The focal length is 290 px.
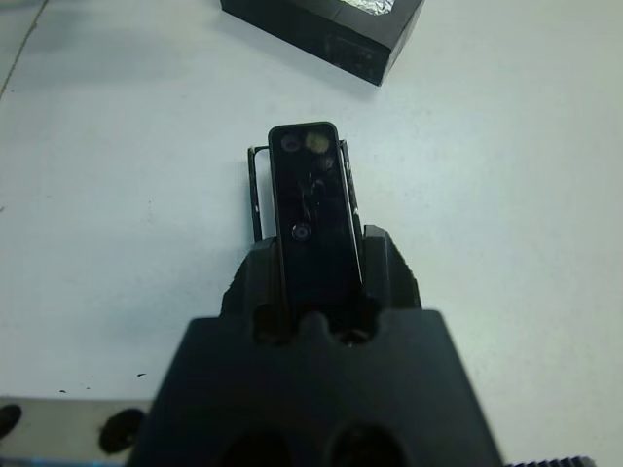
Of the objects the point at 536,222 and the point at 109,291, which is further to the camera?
the point at 536,222

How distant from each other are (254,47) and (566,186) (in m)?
0.20

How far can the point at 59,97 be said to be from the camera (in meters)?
0.16

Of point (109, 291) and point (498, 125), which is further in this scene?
point (498, 125)

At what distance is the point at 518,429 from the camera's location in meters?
0.14

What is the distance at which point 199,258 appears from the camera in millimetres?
145

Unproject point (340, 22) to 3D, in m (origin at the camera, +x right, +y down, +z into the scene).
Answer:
(0.010, -0.118, 0.149)

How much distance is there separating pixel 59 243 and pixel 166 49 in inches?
4.87

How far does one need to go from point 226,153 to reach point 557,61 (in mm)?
221

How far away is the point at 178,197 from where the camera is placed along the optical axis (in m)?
0.15

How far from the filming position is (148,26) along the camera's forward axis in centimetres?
16.9

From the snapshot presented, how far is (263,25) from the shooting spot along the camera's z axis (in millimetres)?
171

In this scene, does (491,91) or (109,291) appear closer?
(109,291)

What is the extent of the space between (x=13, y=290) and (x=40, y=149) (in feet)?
0.24

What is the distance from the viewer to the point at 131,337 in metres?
0.14

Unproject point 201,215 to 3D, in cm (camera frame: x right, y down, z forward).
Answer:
(-6.2, -1.8, 14.9)

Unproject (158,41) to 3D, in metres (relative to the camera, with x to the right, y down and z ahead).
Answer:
(-0.096, -0.123, 0.168)

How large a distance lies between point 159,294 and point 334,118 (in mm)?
133

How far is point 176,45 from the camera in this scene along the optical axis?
16.8cm

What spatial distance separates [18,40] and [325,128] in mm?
207

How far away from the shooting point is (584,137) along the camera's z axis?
0.17m
